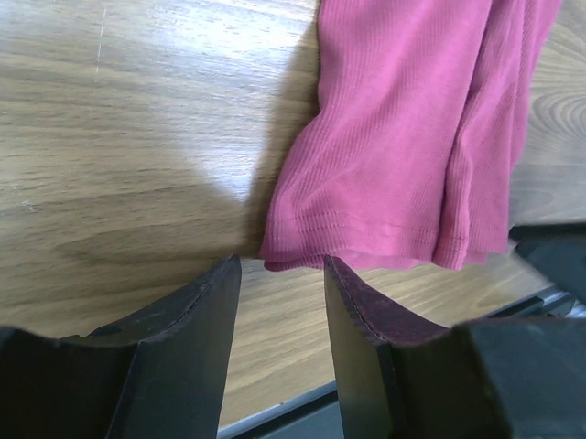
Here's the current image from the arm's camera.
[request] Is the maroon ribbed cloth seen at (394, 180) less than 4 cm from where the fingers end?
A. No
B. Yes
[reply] A
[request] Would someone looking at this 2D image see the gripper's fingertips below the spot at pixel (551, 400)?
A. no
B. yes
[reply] A
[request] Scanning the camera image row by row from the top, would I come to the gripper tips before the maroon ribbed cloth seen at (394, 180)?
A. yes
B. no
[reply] B
